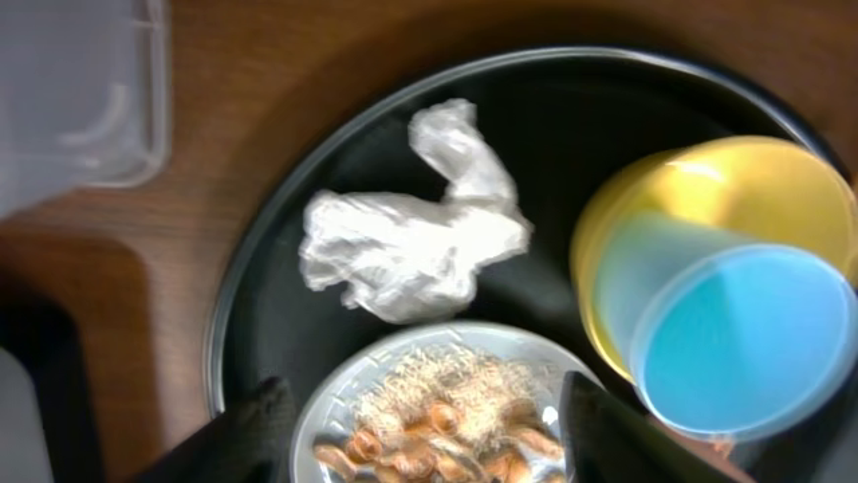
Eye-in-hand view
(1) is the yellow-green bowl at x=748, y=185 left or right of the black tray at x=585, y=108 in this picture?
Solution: Right.
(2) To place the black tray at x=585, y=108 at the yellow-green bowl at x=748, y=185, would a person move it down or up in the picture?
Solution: Down.
